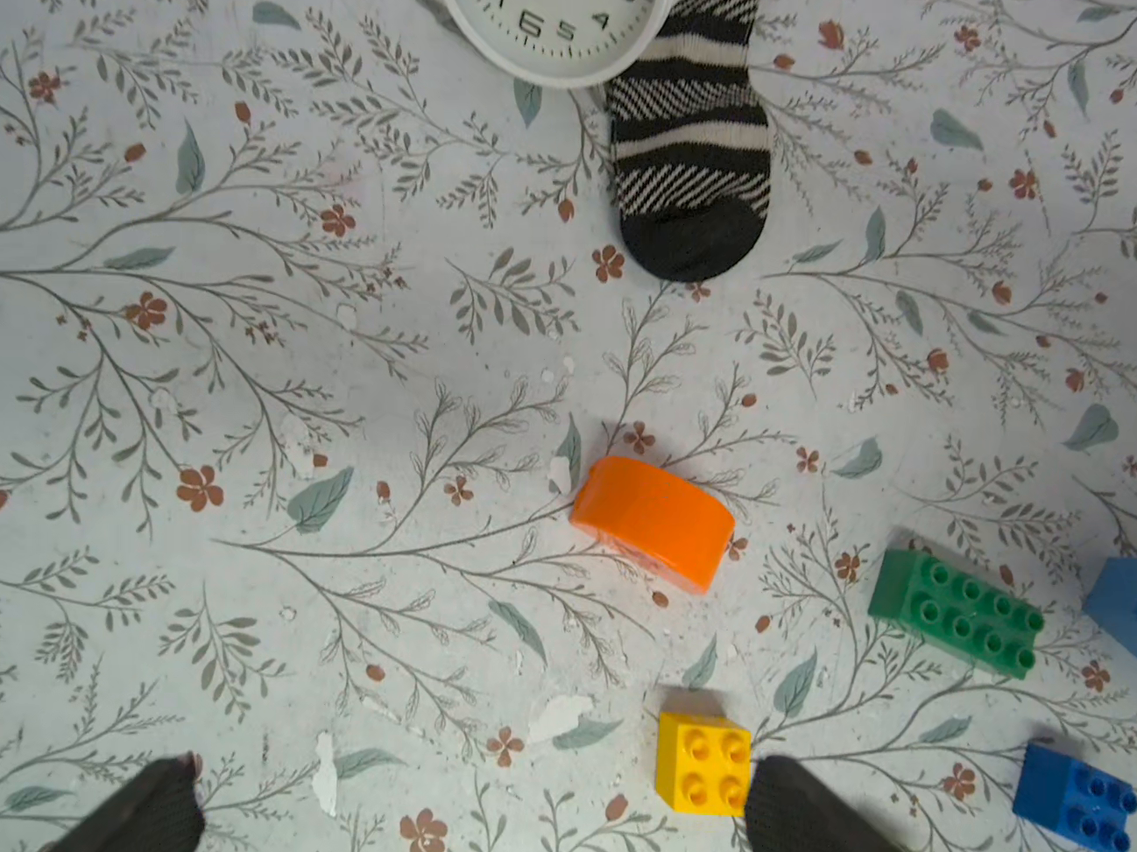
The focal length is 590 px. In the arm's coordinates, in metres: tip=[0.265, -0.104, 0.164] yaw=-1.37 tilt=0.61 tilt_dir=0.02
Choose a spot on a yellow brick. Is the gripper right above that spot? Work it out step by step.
Yellow brick: at (700, 748)
Going straight down, the gripper lands at: (443, 637)
Offset right in the image: about 0.104 m
Offset up in the image: about -0.042 m
Image right, in the arm's axes = (cos(yaw), sin(yaw)) = (cos(-1.37), sin(-1.37)) = (0.199, -0.980)
Image up, in the arm's axes = (-sin(yaw), cos(yaw)) = (0.980, 0.199)
Move = offset right * image right + offset up * image up = 0.104 * (0.199, -0.980) + (-0.042) * (0.980, 0.199) = (-0.020, -0.110) m
New position = tip + move = (0.265, -0.104) + (-0.020, -0.110) = (0.245, -0.214) m
Distance to move = sqrt((-0.020)^2 + (-0.110)^2) = 0.112 m
Lined up (within 0.02 m)? 0.112 >= 0.02, so no
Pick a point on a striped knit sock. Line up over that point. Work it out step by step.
Striped knit sock: at (688, 120)
Going straight down, the gripper lands at: (443, 637)
Offset right in the image: about 0.116 m
Offset up in the image: about 0.224 m
Image right, in the arm's axes = (cos(yaw), sin(yaw)) = (cos(-1.37), sin(-1.37)) = (0.199, -0.980)
Image up, in the arm's axes = (-sin(yaw), cos(yaw)) = (0.980, 0.199)
Move = offset right * image right + offset up * image up = 0.116 * (0.199, -0.980) + 0.224 * (0.980, 0.199) = (0.243, -0.069) m
New position = tip + move = (0.265, -0.104) + (0.243, -0.069) = (0.508, -0.173) m
Distance to move = sqrt(0.243^2 + (-0.069)^2) = 0.253 m
Lined up to begin with (within 0.02 m)? 0.253 >= 0.02, so no
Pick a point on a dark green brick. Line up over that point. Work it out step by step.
Dark green brick: at (980, 623)
Going straight down, the gripper lands at: (443, 637)
Offset right in the image: about 0.234 m
Offset up in the image: about 0.002 m
Image right, in the arm's axes = (cos(yaw), sin(yaw)) = (cos(-1.37), sin(-1.37)) = (0.199, -0.980)
Image up, in the arm's axes = (-sin(yaw), cos(yaw)) = (0.980, 0.199)
Move = offset right * image right + offset up * image up = 0.234 * (0.199, -0.980) + 0.002 * (0.980, 0.199) = (0.049, -0.229) m
New position = tip + move = (0.265, -0.104) + (0.049, -0.229) = (0.314, -0.333) m
Distance to move = sqrt(0.049^2 + (-0.229)^2) = 0.234 m
Lined up to begin with (within 0.02 m)? 0.234 >= 0.02, so no
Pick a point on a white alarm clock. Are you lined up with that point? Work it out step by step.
White alarm clock: at (560, 7)
Going straight down, the gripper lands at: (443, 637)
Offset right in the image: about 0.047 m
Offset up in the image: about 0.245 m
Image right, in the arm's axes = (cos(yaw), sin(yaw)) = (cos(-1.37), sin(-1.37)) = (0.199, -0.980)
Image up, in the arm's axes = (-sin(yaw), cos(yaw)) = (0.980, 0.199)
Move = offset right * image right + offset up * image up = 0.047 * (0.199, -0.980) + 0.245 * (0.980, 0.199) = (0.249, 0.003) m
New position = tip + move = (0.265, -0.104) + (0.249, 0.003) = (0.514, -0.101) m
Distance to move = sqrt(0.249^2 + 0.003^2) = 0.249 m
Lined up (within 0.02 m)? 0.249 >= 0.02, so no
